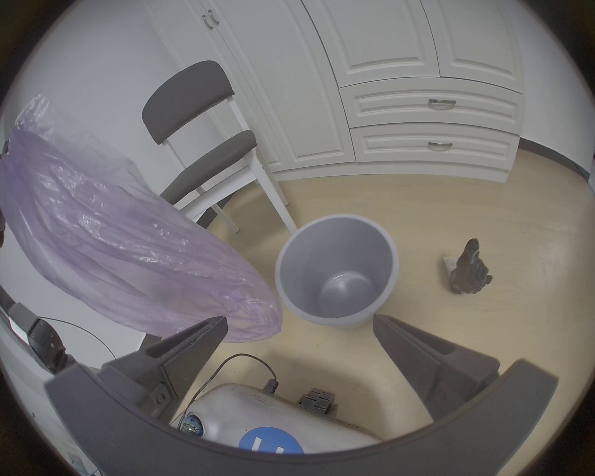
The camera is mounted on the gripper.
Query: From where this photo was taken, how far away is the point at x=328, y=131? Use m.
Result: 0.673
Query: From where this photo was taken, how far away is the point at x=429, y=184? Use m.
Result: 0.583
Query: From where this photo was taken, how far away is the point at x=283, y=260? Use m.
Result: 0.336
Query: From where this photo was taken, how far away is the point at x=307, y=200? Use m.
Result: 0.840
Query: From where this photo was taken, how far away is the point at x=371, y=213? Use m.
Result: 0.619
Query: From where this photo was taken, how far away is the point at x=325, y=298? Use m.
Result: 0.479
